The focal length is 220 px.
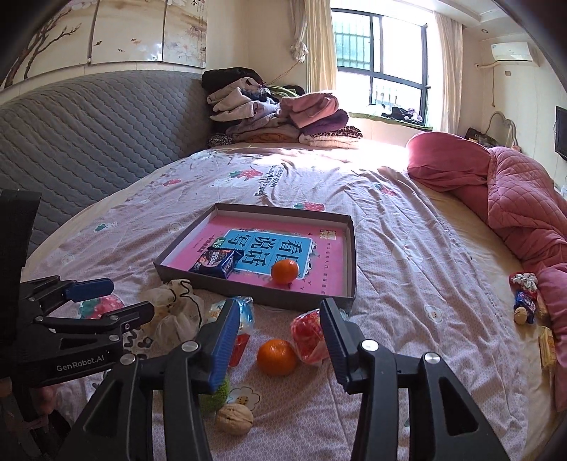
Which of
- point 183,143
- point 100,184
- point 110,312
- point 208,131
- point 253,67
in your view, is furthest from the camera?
point 253,67

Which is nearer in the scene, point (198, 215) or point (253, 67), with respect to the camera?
point (198, 215)

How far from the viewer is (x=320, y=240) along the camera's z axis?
0.395 metres

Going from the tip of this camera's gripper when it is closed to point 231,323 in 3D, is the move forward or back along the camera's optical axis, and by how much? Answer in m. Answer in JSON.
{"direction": "back", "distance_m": 0.028}

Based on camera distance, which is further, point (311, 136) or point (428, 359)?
point (311, 136)

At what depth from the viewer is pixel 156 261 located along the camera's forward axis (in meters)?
0.307

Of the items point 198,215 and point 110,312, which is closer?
point 110,312

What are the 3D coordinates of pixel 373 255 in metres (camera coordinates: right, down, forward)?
(0.164, 0.012, 0.363)

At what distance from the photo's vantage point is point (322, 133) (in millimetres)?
1129

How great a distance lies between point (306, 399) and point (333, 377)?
0.036 meters

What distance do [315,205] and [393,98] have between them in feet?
11.038

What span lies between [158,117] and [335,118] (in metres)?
0.978

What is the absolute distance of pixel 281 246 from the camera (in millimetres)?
383

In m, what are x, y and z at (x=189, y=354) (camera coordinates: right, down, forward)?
(-0.035, 0.040, 0.070)

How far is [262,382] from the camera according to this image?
0.191m

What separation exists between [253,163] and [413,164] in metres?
0.648

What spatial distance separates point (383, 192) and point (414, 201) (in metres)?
0.097

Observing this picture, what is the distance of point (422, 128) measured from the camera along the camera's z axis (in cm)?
208.7

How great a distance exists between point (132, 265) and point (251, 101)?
1236mm

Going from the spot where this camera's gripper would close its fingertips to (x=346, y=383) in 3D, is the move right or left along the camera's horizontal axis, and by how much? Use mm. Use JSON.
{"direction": "right", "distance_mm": 22}

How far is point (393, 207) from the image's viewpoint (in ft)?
1.653

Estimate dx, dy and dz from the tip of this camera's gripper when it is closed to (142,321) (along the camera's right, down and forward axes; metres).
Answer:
(-0.116, 0.024, 0.016)

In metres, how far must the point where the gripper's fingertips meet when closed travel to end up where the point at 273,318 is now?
0.140

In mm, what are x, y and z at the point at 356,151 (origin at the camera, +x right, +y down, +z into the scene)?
(392, -502, 1007)

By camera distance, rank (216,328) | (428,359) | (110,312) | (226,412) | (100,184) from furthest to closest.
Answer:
(100,184)
(226,412)
(110,312)
(216,328)
(428,359)

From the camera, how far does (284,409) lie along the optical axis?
16.7cm

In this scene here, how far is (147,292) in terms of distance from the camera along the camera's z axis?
0.234 meters
